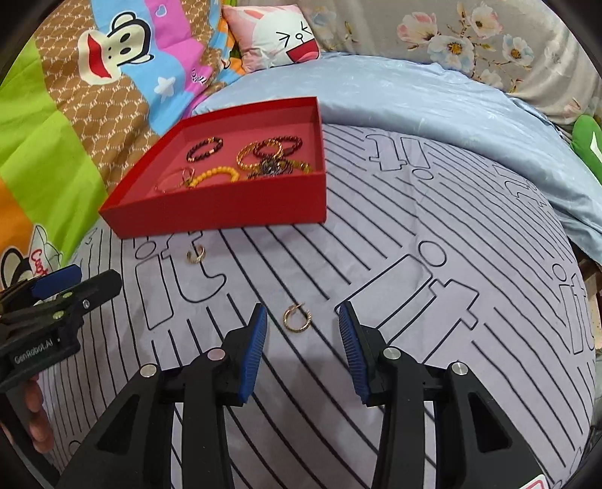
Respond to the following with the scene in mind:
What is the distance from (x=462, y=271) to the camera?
0.152 m

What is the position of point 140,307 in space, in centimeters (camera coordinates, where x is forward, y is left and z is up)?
(16.0, 13.7, -4.6)

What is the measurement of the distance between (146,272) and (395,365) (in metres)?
0.209

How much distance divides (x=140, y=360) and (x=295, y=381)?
0.119 metres

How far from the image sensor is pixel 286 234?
19.1cm

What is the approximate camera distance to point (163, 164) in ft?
0.960

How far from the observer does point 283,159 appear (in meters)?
0.243

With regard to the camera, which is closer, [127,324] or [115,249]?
[127,324]

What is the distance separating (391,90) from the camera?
368mm

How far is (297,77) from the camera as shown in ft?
1.541

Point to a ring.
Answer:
(297, 318)

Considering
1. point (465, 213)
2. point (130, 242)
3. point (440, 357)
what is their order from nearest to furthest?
1. point (440, 357)
2. point (465, 213)
3. point (130, 242)

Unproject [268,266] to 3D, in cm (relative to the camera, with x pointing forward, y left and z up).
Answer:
(17.2, 2.5, -1.0)

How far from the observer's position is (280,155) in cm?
26.1

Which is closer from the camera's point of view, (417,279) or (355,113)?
(417,279)

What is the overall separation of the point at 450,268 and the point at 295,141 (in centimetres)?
25.0

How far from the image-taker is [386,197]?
21.0cm

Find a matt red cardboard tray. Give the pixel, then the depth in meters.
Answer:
[225,210], 0.183 meters

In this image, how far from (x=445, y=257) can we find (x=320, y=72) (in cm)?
62.8
